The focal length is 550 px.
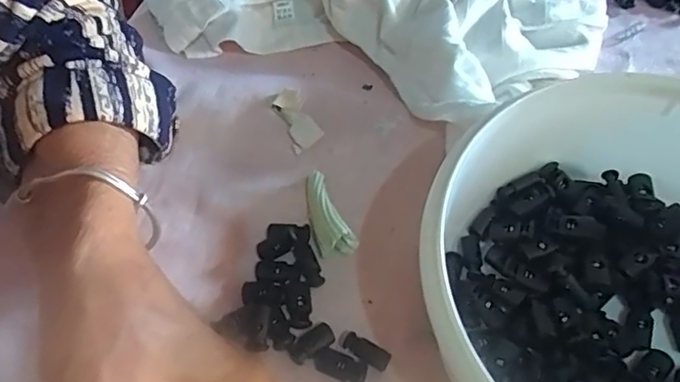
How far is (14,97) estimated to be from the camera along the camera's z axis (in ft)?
0.835

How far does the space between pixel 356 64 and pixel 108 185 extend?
0.579ft

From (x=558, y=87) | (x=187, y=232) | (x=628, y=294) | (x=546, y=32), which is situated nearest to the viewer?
(x=558, y=87)

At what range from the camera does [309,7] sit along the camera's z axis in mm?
358

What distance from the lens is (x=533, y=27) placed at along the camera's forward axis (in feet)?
1.070

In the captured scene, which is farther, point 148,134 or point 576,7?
point 576,7

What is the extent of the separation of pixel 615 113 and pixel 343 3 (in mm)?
167

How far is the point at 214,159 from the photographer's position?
0.974 feet

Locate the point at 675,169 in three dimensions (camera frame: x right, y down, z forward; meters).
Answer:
(0.153, -0.010, 0.250)

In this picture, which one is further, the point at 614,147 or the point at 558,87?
the point at 614,147

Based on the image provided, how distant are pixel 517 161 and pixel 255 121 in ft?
0.460

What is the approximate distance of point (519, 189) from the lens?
0.854ft

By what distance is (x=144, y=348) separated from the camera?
0.571ft

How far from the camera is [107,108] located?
0.243 metres

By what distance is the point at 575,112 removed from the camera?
237 millimetres

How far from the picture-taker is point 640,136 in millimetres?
245

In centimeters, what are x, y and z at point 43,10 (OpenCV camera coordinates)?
(-14.3, -8.7, 26.4)

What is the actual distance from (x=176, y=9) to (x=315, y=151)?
0.139 meters

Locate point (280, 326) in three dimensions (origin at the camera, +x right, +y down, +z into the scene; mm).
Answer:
(-27, 61, 246)

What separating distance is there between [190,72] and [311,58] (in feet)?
0.245

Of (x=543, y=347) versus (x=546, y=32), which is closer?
(x=543, y=347)

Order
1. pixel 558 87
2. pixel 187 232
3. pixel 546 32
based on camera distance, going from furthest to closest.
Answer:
pixel 546 32 > pixel 187 232 > pixel 558 87
